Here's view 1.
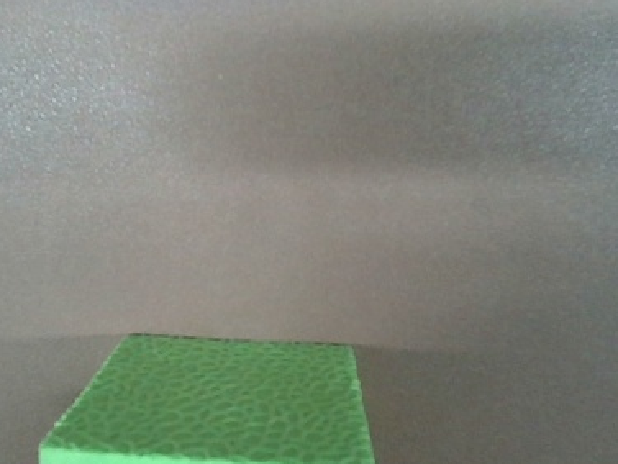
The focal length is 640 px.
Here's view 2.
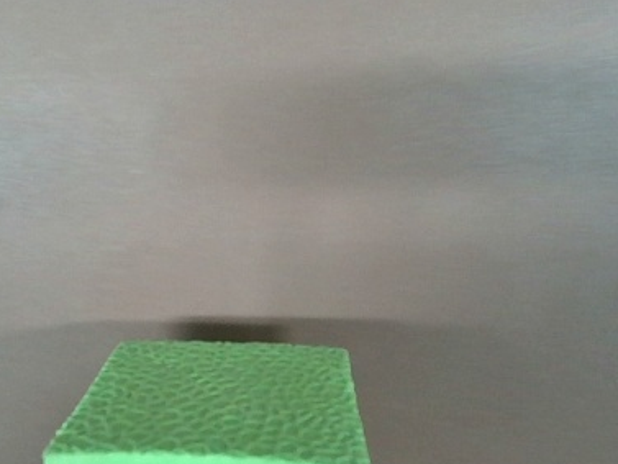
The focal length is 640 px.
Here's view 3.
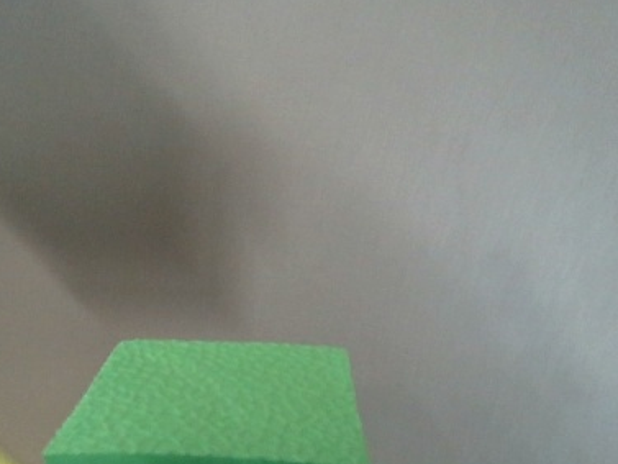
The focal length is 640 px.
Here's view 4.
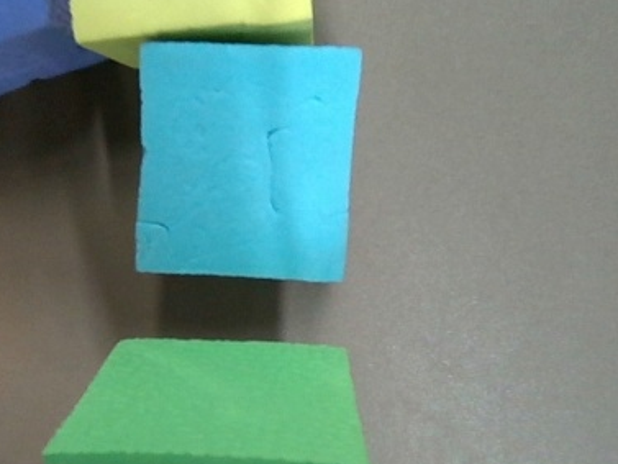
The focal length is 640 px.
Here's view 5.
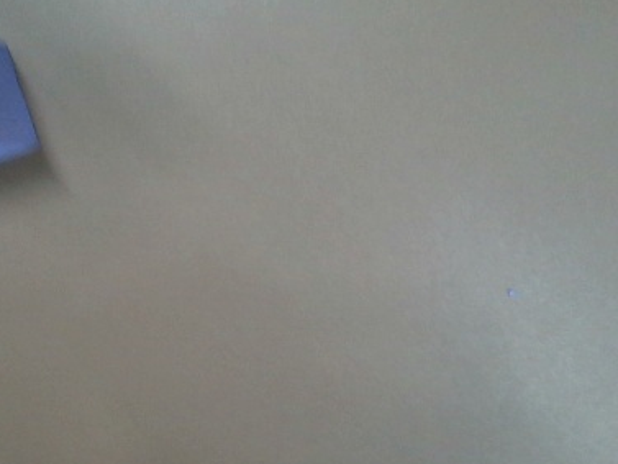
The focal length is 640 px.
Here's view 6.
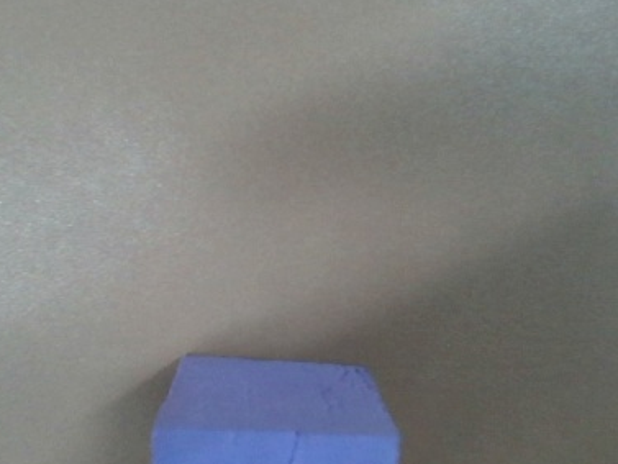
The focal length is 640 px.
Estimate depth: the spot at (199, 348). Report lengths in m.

0.211

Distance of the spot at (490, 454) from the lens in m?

0.222

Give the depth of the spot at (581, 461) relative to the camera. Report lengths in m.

0.224

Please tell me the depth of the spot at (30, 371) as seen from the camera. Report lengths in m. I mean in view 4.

0.239

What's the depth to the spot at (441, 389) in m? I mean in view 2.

0.209

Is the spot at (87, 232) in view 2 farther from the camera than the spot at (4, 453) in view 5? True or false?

False.

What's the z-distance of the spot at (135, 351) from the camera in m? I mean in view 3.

0.166

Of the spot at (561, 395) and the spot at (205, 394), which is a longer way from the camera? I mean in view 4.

spot at (561, 395)

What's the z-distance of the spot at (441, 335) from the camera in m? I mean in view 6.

0.216

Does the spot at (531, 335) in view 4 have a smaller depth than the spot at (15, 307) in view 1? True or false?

False.

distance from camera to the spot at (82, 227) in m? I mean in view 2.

0.192

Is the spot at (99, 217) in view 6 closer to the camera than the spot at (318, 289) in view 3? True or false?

True.

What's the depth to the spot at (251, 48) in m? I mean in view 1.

0.155

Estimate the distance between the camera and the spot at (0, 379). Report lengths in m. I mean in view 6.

0.207

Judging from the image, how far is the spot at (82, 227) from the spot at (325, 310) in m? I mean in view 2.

0.080

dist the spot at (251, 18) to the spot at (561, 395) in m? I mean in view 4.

0.173

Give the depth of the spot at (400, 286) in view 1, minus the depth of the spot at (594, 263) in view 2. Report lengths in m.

-0.039

